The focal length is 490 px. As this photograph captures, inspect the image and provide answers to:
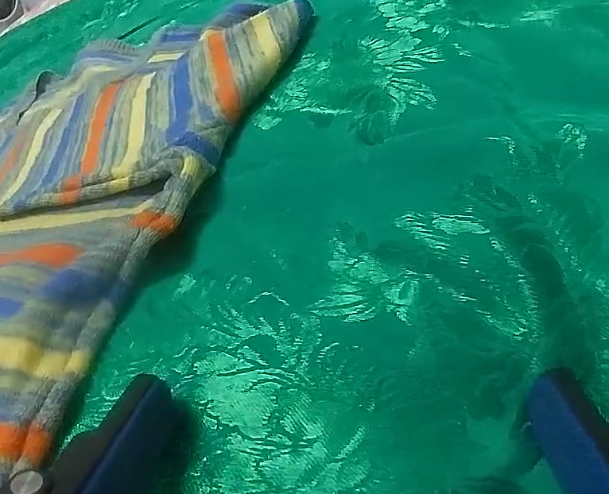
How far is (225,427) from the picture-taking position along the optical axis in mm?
106

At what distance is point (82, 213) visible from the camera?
0.622 feet

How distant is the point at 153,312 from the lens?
14.2 cm

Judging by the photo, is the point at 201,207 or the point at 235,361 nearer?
the point at 235,361

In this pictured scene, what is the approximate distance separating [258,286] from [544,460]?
0.085 metres

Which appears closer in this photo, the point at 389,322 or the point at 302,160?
the point at 389,322

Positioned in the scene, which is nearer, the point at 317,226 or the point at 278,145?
the point at 317,226

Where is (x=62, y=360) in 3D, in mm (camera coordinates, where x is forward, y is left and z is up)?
(136, 75, -35)

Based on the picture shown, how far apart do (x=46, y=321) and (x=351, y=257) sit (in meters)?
0.102

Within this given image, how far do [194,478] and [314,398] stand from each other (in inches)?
1.29

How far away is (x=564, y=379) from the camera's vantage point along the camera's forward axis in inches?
3.28

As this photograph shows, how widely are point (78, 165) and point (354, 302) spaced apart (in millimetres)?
178

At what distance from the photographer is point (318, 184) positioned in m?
0.158

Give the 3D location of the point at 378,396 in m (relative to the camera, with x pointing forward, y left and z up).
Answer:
(0.099, -0.015, -0.031)

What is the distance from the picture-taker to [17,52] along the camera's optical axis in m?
0.666

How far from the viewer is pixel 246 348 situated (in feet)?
0.395

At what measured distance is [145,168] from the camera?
0.191 m

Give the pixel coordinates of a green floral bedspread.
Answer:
(500,176)
